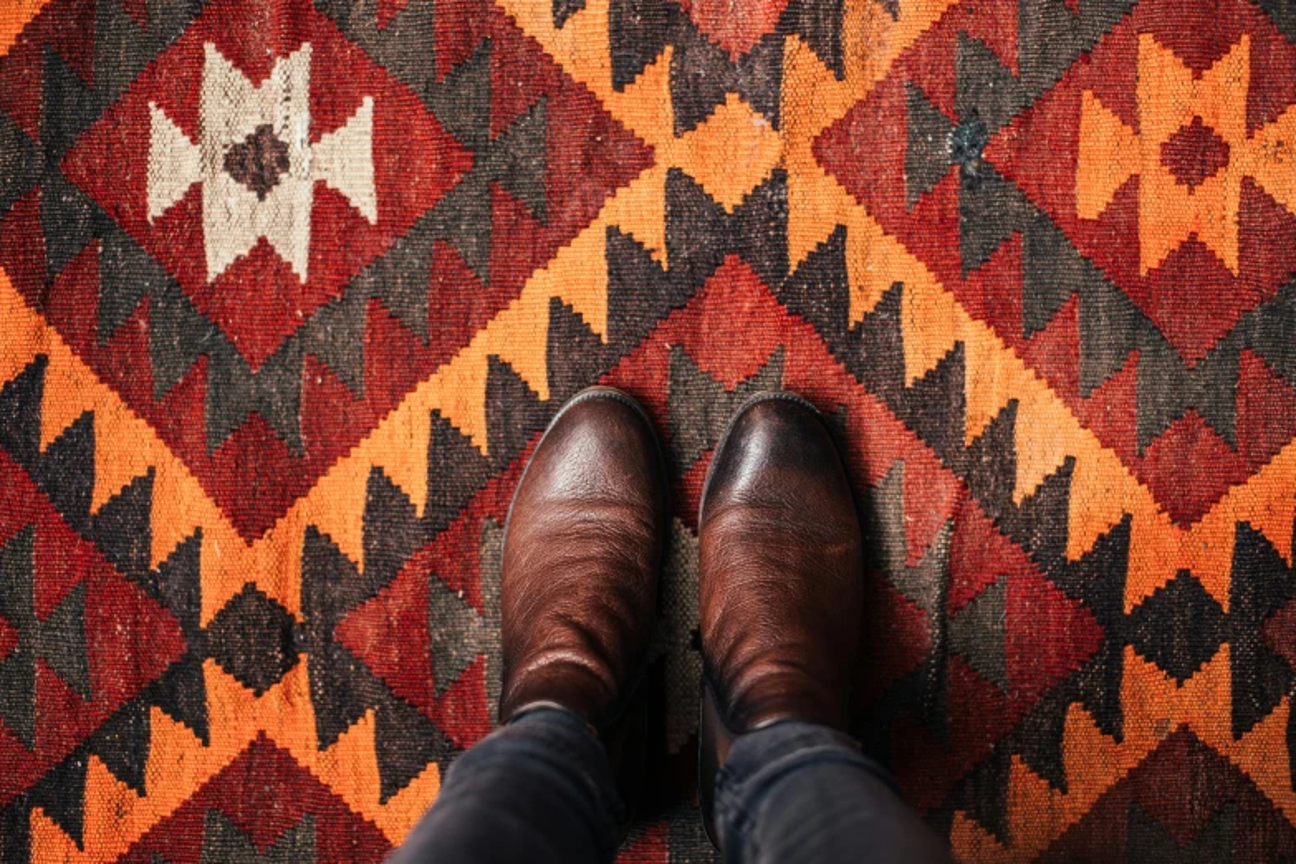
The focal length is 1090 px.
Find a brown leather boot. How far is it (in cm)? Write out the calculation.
Position in the image: (775, 578)
Opposite edges: (712, 836), (788, 396)
Apparent span = √((788 − 712)² + (836 − 396)²) = 447 px
Actual span ≈ 28.0 cm
Depth = focal length × actual span / apparent span = 1090 × 28.0 / 447 = 68.3 cm
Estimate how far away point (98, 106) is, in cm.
72.6
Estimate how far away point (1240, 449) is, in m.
0.693
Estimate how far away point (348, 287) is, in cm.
71.5
